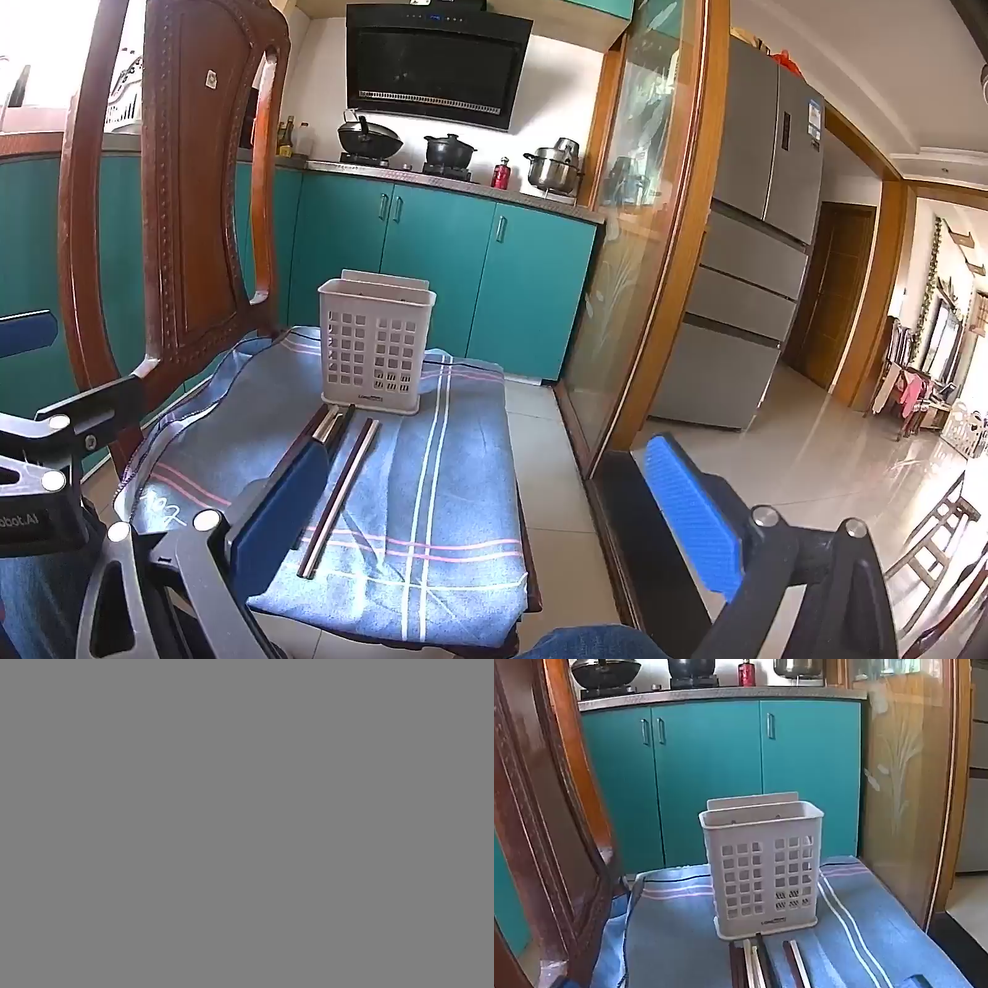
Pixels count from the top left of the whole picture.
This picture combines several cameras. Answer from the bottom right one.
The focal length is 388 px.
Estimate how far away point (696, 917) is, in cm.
53.8
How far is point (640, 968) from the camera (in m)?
0.42
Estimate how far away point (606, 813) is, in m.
0.55
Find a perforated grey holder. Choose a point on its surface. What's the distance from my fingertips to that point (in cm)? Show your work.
Where the fingertips would meet: pixel (737, 972), depth ≈ 13.1 cm
Perforated grey holder: pixel (764, 871), depth ≈ 46.3 cm
Ahead = object depth - fingertip depth = 46.3 - 13.1 = 33.2 cm
Right of the fingertips ≈ 3.2 cm
Down from the fingertips ≈ -3.5 cm
Distance = √(ahead² + right² + down²) = √(33.2² + 3.2² + (-3.5)²) = 33.5 cm
